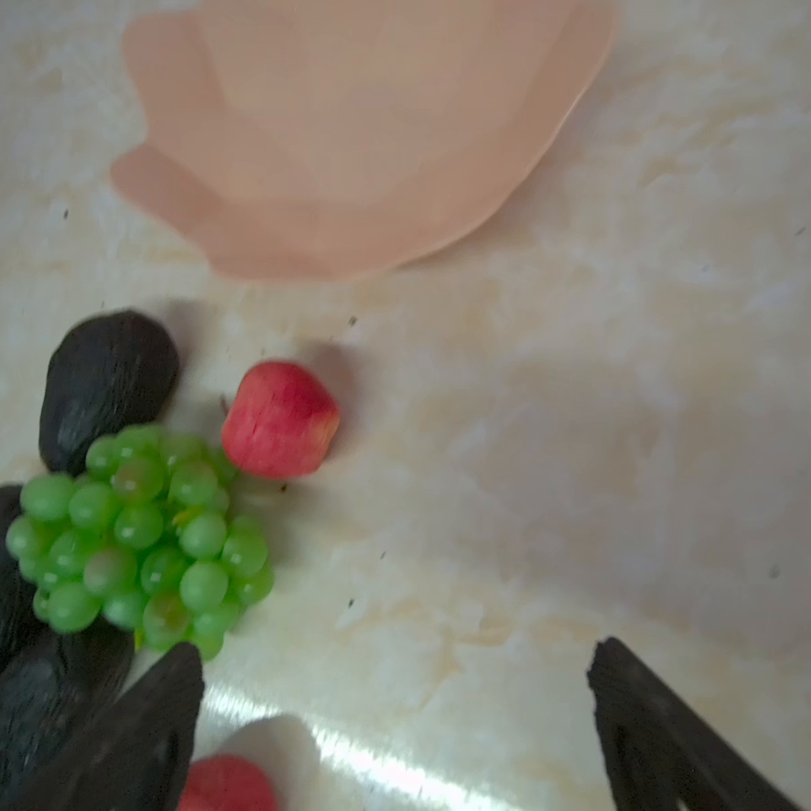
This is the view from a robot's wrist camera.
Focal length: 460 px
Report the distance the red apple @ [281, 424] lies ahead of the fingertips along the gripper's heading. (in cm) A rough figure will do. Just the number.
11
Is the gripper lined up with the red apple @ [281, 424] to within 2 cm? (Y/N)
N
